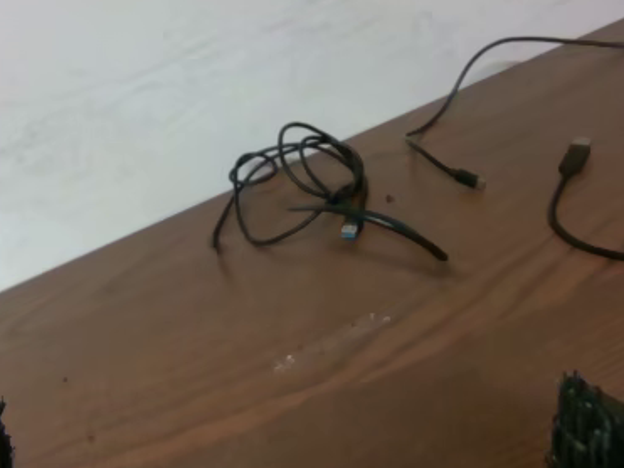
What is the distance between the surface at 281,127 and the surface at 137,125, measured point to point, in centimeters? Return JSON.
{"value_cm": 15.5}

Is the separation between the surface at 155,275 and the camera under 75 centimetres? Return JSON.
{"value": true}

For the log: distance between the surface at 155,275 and the surface at 39,9, in centimeters? Return JSON.
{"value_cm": 27.1}

